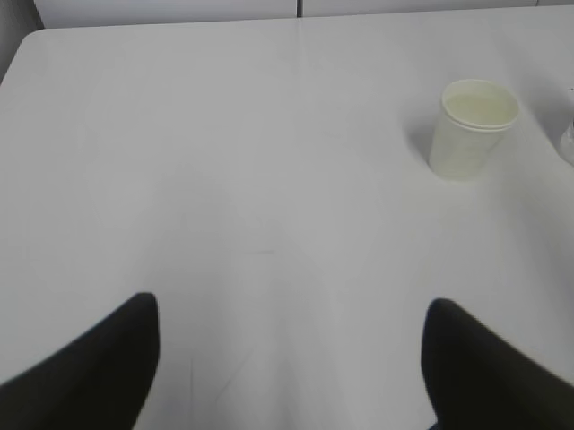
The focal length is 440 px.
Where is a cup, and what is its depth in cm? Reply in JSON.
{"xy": [479, 109], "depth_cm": 40.7}
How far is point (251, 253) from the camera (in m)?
0.394
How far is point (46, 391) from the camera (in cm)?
7.4
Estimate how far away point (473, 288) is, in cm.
37.7
